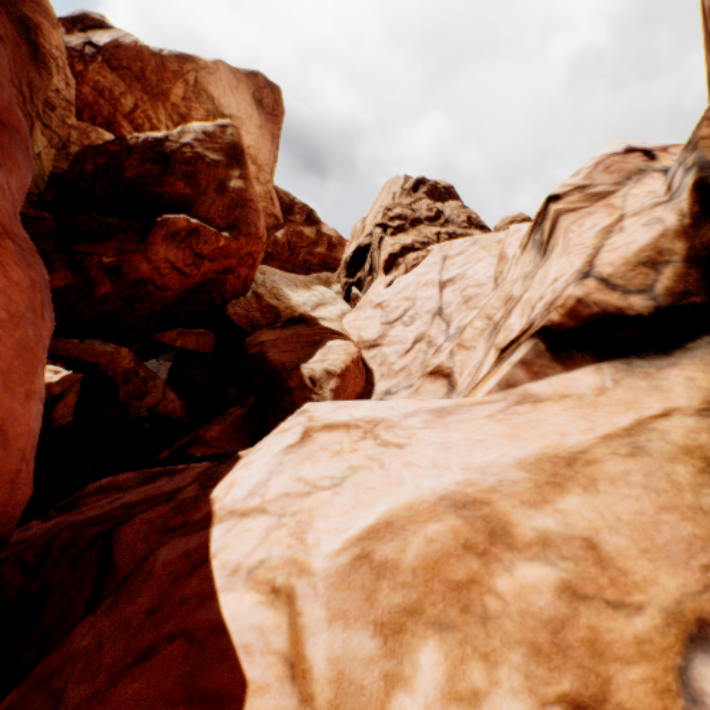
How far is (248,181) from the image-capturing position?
24.8 meters

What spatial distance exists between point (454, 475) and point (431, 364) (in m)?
6.51

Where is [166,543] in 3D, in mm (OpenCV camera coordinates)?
(-2042, 2036, 5169)

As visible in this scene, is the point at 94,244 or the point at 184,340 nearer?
the point at 94,244

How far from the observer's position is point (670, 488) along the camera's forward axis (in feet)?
13.4

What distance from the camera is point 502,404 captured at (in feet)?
19.3

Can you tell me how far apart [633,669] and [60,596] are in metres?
6.05

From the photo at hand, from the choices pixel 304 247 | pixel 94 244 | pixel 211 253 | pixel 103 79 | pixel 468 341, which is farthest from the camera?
pixel 304 247

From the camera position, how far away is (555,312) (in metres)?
5.99

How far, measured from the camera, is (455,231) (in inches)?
1221

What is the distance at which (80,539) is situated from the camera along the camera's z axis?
19.3 ft

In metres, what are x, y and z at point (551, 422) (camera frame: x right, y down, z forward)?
(2.27, 0.76, 5.19)

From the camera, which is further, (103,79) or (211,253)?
(103,79)

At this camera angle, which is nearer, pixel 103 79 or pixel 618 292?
pixel 618 292

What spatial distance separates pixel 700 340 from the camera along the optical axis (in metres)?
5.53

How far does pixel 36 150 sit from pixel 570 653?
3045 centimetres

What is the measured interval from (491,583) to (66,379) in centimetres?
5399

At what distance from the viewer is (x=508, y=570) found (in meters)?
3.71

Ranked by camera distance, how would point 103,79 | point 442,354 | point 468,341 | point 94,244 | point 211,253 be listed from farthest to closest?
1. point 103,79
2. point 211,253
3. point 94,244
4. point 442,354
5. point 468,341

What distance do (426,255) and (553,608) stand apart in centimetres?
2533

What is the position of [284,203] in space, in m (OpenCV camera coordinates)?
(-9.26, -20.38, 60.25)

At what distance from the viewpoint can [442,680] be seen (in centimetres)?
325

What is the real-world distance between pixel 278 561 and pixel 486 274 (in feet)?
65.2
